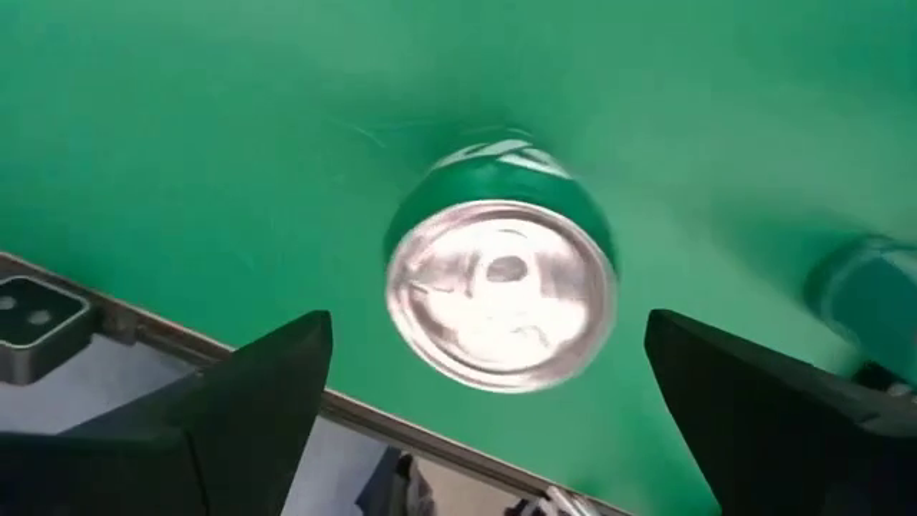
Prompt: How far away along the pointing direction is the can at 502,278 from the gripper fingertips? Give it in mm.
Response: 10 millimetres

